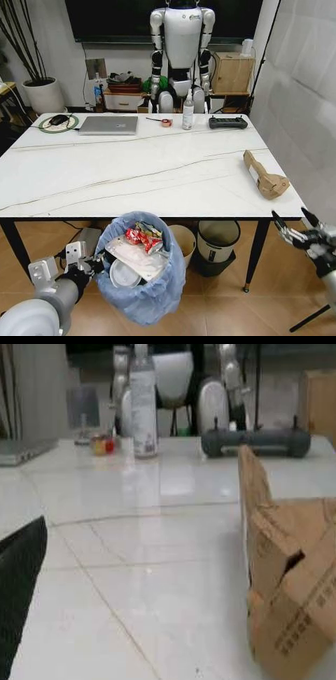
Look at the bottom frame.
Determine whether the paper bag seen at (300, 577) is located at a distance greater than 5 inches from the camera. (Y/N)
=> Y
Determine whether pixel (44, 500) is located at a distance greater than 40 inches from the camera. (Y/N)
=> N
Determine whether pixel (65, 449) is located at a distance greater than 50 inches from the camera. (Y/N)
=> N
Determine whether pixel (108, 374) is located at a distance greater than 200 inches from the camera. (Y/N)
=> N
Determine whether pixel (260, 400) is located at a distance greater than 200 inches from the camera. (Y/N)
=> N
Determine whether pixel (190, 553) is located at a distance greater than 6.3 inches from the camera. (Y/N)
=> Y
